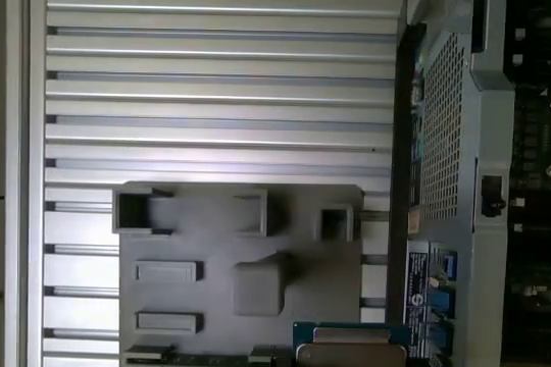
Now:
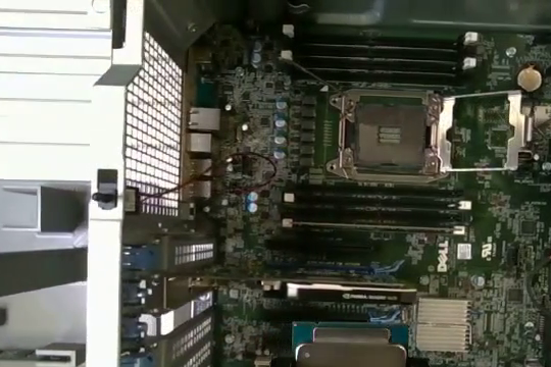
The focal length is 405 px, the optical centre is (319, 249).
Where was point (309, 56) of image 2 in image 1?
[534, 60]
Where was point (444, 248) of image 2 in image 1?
out of view
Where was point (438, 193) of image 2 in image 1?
out of view
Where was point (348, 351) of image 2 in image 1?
moved
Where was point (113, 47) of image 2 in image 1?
[472, 51]
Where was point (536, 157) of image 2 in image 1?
out of view
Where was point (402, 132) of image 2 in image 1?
out of view
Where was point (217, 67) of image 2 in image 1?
hidden
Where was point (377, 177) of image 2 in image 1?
out of view
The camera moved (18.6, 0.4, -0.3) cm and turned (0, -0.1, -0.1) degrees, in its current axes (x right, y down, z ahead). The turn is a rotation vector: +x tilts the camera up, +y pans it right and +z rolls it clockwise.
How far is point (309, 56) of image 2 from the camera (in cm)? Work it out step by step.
Same point in image 1: (534, 60)
Lens distortion: small
Corrected for the turn = (534, 60) rotated by (0, 0.1, 0.1) degrees = (535, 60)
Parallax in x = 535 - 309 = 226 px
Pixels from centre = 535 - 319 = 216 px
Depth = (focal length · move right - pixels from centre · move ahead) / parallax = (405 · 18.6 - 216 · (-0.3)) / 226 = (7533 - (-64.8)) / 226 = 7597.8 / 226 = 33.6 cm
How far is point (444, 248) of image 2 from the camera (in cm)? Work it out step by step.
Same point in image 1: out of view, so can't triangulate
Depth by eye ≈ 34.4 cm
